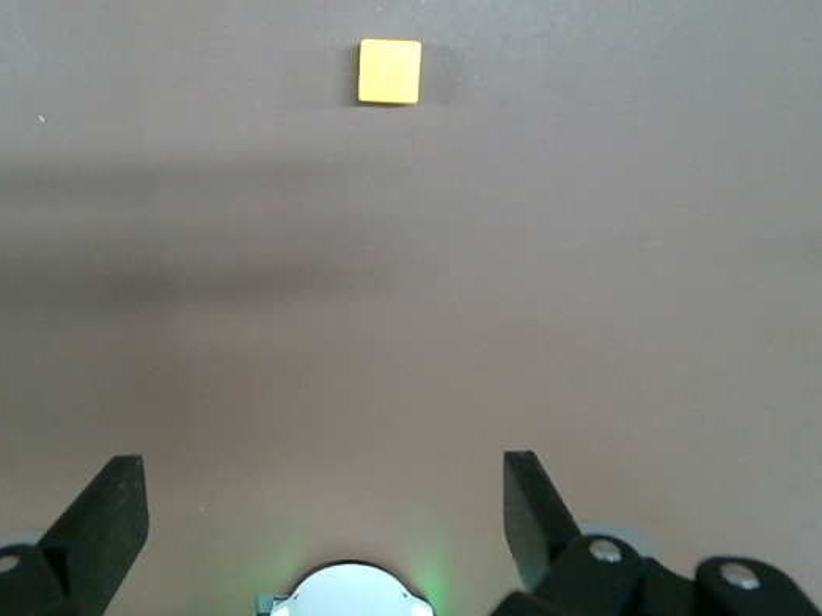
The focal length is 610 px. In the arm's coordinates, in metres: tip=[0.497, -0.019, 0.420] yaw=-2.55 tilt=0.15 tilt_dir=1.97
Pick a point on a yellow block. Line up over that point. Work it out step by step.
Yellow block: pixel (390, 62)
Spot straight below the gripper: (361, 188)
Gap right in the image ≈ 0.025 m
Gap up in the image ≈ 0.113 m
Image right, in the arm's axes = (cos(yaw), sin(yaw)) = (cos(-2.55), sin(-2.55)) = (-0.830, -0.558)
Image up, in the arm's axes = (-sin(yaw), cos(yaw)) = (0.558, -0.830)
Move = gap right · image right + gap up · image up = 0.025 · (-0.830, -0.558) + 0.113 · (0.558, -0.830) = (0.042, -0.108) m
Goal = tip + move = (0.497, -0.019) + (0.042, -0.108) = (0.539, -0.127) m
Distance to move = √(0.042² + (-0.108)²) = 0.116 m
Already lined up (within 0.02 m)? 0.116 ≥ 0.02, so no
